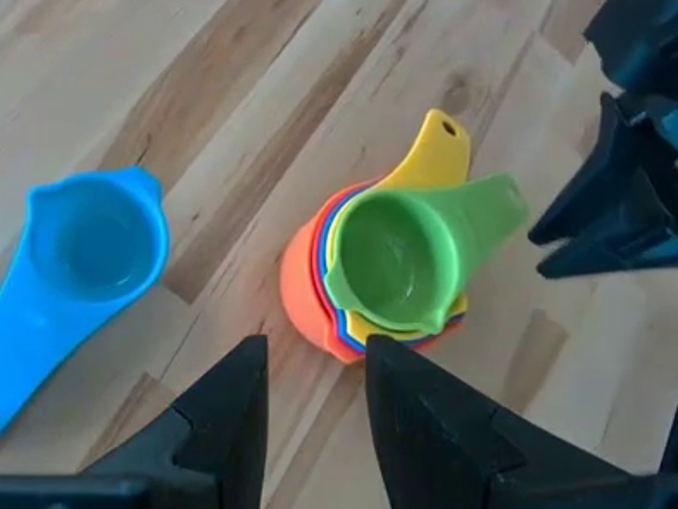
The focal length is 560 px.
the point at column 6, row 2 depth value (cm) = 27.2
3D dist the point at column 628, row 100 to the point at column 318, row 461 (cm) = 23.0
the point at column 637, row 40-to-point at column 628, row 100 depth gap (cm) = 7.0
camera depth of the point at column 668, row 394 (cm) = 41.3
